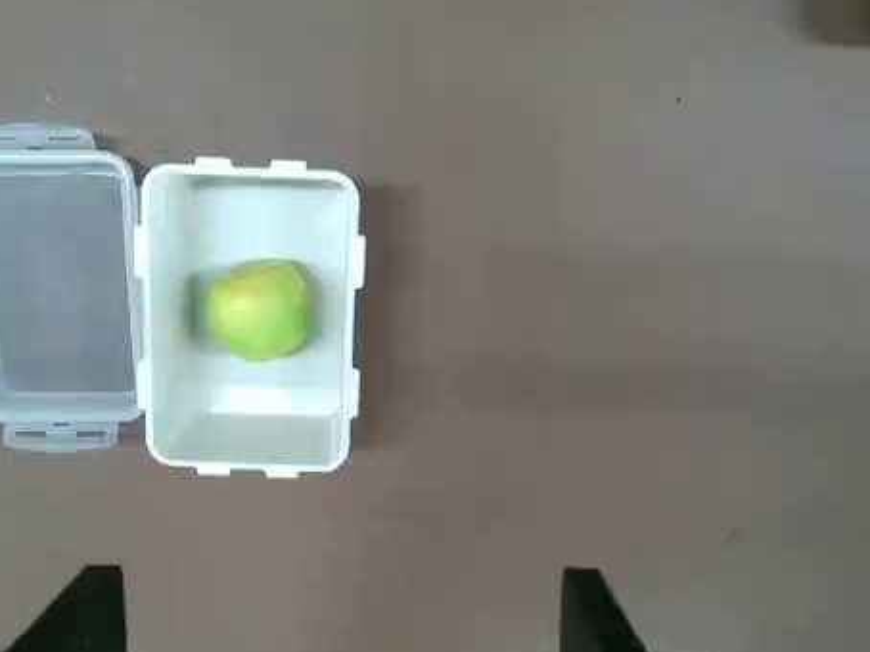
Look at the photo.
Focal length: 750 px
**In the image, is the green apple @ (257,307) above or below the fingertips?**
The green apple @ (257,307) appears above the fingertips in the image.

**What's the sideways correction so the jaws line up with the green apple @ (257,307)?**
8.9cm left, more or less.

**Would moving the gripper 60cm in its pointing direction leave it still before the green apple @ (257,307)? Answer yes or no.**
No

